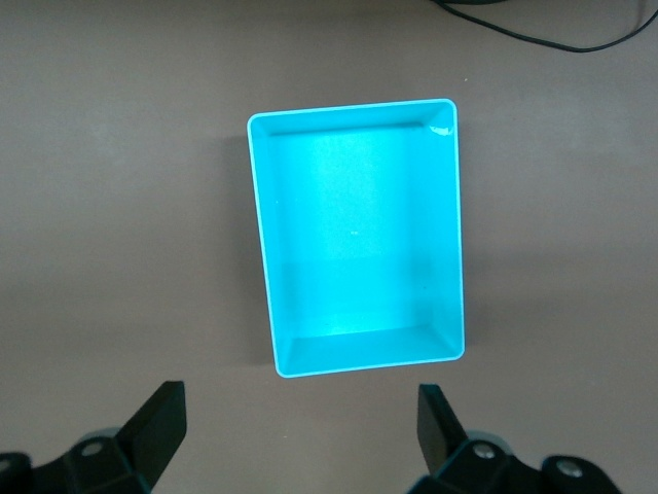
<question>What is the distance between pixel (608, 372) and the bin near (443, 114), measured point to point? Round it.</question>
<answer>Approx. 49 centimeters.</answer>
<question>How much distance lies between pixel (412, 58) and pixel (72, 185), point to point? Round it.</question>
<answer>Approx. 49 centimeters.</answer>
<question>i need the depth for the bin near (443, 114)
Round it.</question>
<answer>Approx. 46 centimeters.</answer>
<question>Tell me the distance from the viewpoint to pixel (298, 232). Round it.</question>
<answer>Approx. 56 centimeters.</answer>
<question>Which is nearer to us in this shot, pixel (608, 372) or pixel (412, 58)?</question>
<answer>Pixel (412, 58).</answer>
